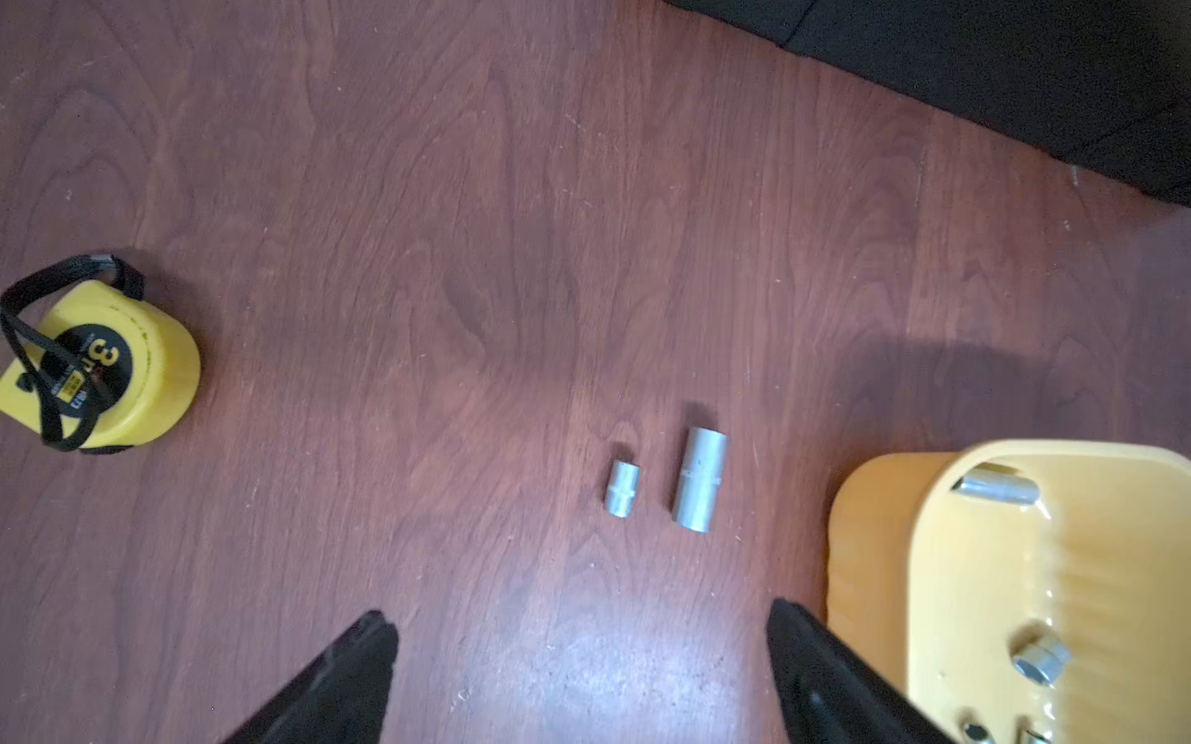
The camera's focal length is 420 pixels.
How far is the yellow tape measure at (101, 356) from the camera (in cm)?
17.3
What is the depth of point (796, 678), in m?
0.083
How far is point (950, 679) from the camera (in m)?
0.229
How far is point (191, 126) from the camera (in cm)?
19.6
